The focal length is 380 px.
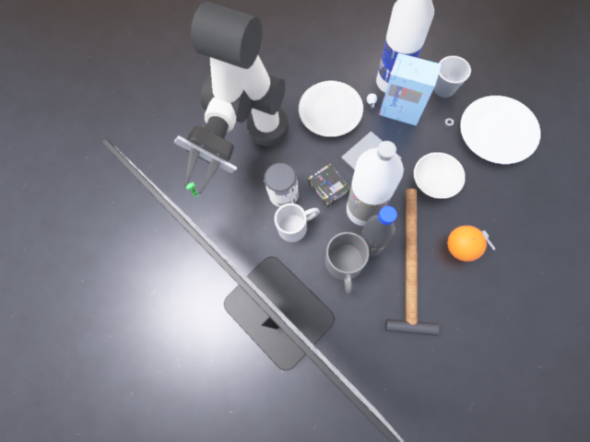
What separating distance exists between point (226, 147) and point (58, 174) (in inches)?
21.54

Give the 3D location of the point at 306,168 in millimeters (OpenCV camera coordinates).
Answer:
(30, -137, 980)

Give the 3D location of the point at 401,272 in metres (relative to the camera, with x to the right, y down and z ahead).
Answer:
(0.249, 0.119, 0.888)

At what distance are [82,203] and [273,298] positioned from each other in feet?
1.831

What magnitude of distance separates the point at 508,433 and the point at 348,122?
0.788 metres

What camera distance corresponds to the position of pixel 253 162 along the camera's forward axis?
0.992m

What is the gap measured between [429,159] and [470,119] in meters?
0.169

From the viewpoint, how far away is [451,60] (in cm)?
97.5

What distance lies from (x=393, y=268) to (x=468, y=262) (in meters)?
0.175

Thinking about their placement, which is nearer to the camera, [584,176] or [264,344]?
[264,344]

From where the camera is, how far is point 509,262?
88.2 cm

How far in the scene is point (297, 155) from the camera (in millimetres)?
992

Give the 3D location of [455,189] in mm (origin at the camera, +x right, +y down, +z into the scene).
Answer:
(388, -77, 918)

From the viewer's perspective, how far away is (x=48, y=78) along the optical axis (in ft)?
3.629

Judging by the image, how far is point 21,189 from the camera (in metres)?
1.004

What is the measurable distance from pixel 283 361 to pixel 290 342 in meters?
0.044

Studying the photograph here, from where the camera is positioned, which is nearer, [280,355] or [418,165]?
[280,355]

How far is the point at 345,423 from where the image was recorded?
2.627 ft

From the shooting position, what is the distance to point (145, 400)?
2.737 feet

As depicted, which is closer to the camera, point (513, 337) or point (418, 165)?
point (513, 337)

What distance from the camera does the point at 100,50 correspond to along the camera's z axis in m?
1.127
